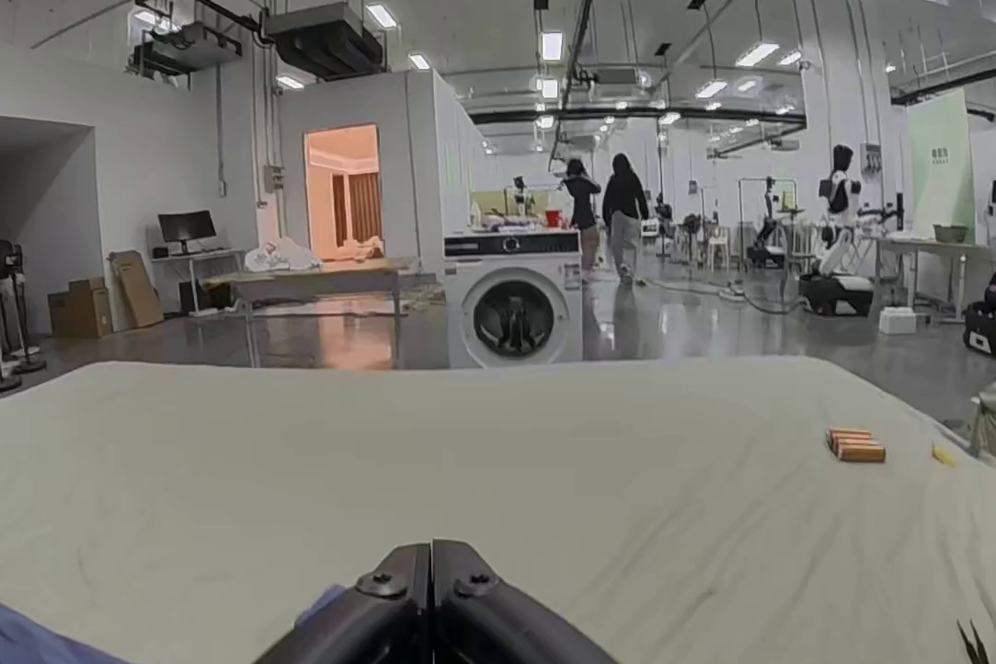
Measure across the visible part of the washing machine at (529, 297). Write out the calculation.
Real size ~ 58.6 cm
Opposite edges: (446, 301), (580, 296)
Apparent size = sqrt((580 - 446)**2 + (301 - 296)**2) = 134 px
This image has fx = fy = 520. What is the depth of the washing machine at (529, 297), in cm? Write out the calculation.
Distance from the camera = focal length * real size / apparent size = 520 * 58.6 / 134 = 227.4 cm
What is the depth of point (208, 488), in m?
0.663
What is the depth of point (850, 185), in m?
3.678
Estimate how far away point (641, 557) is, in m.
0.474
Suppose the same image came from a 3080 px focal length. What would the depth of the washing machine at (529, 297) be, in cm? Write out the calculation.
Distance from the camera = focal length * real size / apparent size = 3080 * 58.6 / 134 = 1346.9 cm
